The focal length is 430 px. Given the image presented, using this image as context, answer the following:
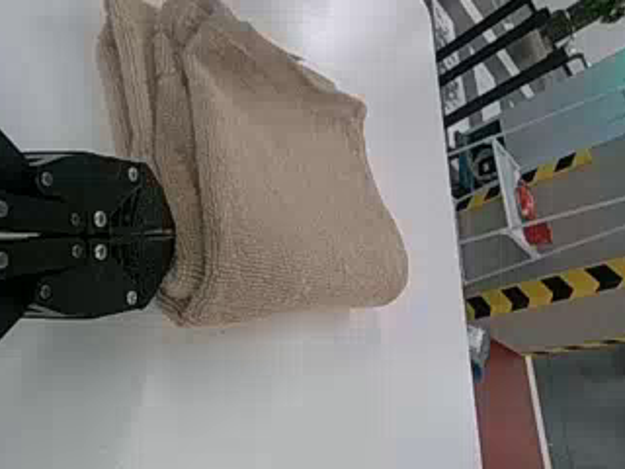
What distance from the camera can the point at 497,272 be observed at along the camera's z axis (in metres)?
2.084

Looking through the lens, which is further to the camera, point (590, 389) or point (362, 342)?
point (590, 389)

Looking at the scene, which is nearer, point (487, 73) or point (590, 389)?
point (590, 389)

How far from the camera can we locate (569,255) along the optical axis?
1892 millimetres

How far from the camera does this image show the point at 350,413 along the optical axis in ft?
0.972

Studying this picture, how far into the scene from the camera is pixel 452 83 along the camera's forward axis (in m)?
3.559

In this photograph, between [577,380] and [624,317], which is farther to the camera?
[577,380]

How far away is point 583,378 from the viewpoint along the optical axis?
11.382ft

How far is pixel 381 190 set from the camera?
1.433 feet

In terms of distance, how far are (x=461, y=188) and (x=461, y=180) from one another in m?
0.055

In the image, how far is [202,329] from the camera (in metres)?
0.245

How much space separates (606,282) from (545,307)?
0.309m

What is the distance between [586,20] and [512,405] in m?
9.376

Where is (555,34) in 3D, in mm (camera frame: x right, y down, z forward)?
(5219, -4304, 8956)

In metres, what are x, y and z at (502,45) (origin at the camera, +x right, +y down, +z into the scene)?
(0.964, -0.956, 2.121)

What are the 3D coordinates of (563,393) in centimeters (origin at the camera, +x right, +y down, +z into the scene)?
(179.7, 114.1, 300.1)

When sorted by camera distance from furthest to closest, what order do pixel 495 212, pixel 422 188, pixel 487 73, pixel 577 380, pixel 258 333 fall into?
pixel 487 73 > pixel 577 380 > pixel 495 212 > pixel 422 188 > pixel 258 333

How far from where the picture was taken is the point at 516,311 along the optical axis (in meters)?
2.067

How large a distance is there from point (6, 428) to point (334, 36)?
461mm

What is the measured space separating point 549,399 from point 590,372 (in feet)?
4.129

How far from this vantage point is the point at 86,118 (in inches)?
9.66

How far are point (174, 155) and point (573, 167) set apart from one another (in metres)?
2.315

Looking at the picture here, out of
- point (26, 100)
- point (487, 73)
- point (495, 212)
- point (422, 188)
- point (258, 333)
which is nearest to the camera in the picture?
point (26, 100)
